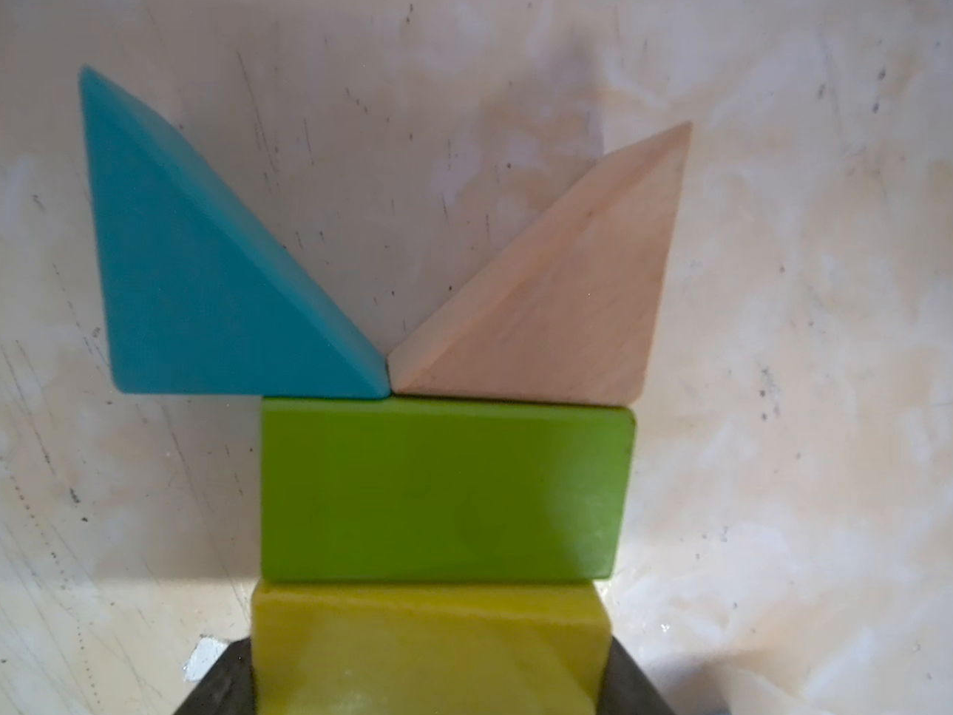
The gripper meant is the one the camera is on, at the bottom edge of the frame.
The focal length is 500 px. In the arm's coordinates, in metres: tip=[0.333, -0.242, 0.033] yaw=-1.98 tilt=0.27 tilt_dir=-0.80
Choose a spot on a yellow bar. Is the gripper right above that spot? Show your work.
Yellow bar: pixel (427, 628)
Going straight down, the gripper lands at: (413, 666)
Offset right in the image: about 0.001 m
Offset up in the image: about 0.018 m
Image right, in the arm's axes = (cos(yaw), sin(yaw)) = (cos(-1.98), sin(-1.98)) = (-0.398, -0.917)
Image up, in the arm's axes = (-sin(yaw), cos(yaw)) = (0.917, -0.398)
Move = offset right * image right + offset up * image up = 0.001 * (-0.398, -0.917) + 0.018 * (0.917, -0.398) = (0.016, -0.008) m
Goal = tip + move = (0.333, -0.242) + (0.016, -0.008) = (0.349, -0.250) m
Length of the move = sqrt(0.016^2 + (-0.008)^2) = 0.018 m
Lined up (within 0.02 m)? 0.018 < 0.02, so yes
